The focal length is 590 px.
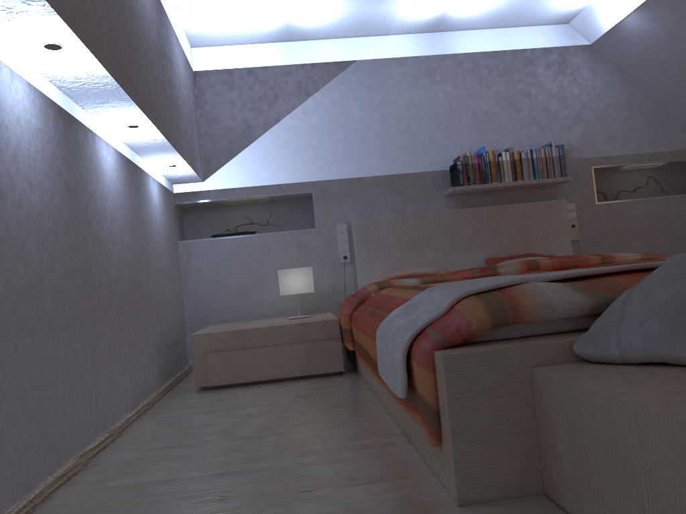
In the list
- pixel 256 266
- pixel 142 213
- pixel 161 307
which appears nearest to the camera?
pixel 142 213

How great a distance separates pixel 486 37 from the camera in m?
4.62

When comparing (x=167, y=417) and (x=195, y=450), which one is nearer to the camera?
(x=195, y=450)

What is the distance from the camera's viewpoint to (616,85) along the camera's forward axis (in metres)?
4.70

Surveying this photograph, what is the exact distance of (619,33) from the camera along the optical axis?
14.4 ft

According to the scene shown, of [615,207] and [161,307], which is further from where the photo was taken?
[615,207]

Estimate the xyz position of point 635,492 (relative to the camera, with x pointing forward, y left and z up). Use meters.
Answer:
(1.02, -0.50, -0.41)

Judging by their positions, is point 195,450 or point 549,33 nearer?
point 195,450

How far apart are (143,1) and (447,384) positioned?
2.40m

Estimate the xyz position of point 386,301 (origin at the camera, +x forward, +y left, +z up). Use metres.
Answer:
(2.58, -0.19, -0.19)

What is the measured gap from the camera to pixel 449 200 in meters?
4.54

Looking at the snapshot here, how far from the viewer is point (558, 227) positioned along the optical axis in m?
4.50

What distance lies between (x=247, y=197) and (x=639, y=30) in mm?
3052

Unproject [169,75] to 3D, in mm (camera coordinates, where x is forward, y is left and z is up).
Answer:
(3370, 982, 1028)

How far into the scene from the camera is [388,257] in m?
4.38

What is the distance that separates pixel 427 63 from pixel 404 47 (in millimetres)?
214

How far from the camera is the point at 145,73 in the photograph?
2729 millimetres

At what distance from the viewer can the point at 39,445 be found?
1.78m

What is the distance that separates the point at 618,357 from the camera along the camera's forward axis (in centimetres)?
133

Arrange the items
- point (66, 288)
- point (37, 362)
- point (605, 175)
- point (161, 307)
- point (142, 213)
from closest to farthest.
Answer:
1. point (37, 362)
2. point (66, 288)
3. point (142, 213)
4. point (161, 307)
5. point (605, 175)

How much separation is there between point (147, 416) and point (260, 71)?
272 cm

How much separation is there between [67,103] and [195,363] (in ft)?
5.41

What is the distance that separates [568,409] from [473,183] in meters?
3.28
